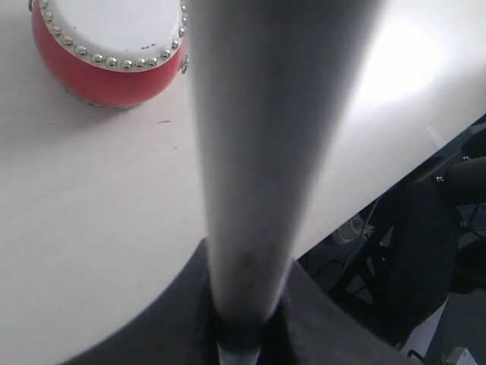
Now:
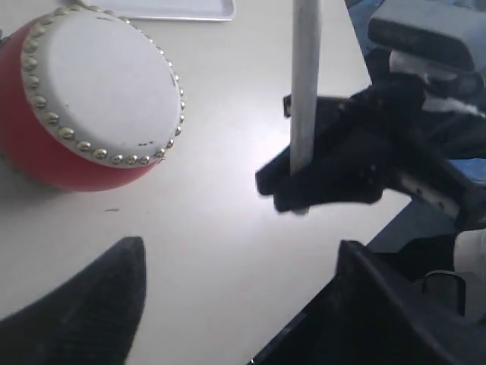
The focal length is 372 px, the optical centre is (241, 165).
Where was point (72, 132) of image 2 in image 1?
[85, 48]
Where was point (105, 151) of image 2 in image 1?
[114, 59]
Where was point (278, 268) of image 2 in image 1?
[346, 158]
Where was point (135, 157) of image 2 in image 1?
[142, 60]
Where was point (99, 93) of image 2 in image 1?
[99, 11]
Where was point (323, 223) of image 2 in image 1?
[403, 110]
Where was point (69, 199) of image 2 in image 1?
[126, 117]
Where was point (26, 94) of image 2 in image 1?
[46, 26]
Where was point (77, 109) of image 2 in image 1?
[82, 28]
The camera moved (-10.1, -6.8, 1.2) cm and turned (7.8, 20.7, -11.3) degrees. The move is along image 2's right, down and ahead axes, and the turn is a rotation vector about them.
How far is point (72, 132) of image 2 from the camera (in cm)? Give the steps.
Same point in image 1: (85, 48)
Lens distortion: small
Corrected for the turn = (85, 48) rotated by (-7.8, -20.7, 11.3) degrees = (-68, 32)
Disparity in x = -68 - 72 = -140 px
Pixels from centre = -68 - 241 = -309 px
Depth = (focal length * move right - pixels from centre * move ahead) / disparity = (372 * (-10.1) - (-309) * 1.2) / (-140) = (-3757.2 - (-370.8)) / (-140) = -3386.4 / (-140) = 24.2 cm
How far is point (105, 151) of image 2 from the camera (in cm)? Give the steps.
Same point in image 1: (114, 59)
Lens distortion: small
Corrected for the turn = (114, 59) rotated by (-7.8, -20.7, 11.3) degrees = (-31, 55)
Disparity in x = -31 - 105 = -136 px
Pixels from centre = -31 - 241 = -272 px
Depth = (focal length * move right - pixels from centre * move ahead) / disparity = (372 * (-10.1) - (-272) * 1.2) / (-136) = (-3757.2 - (-326.4)) / (-136) = -3430.8 / (-136) = 25.2 cm
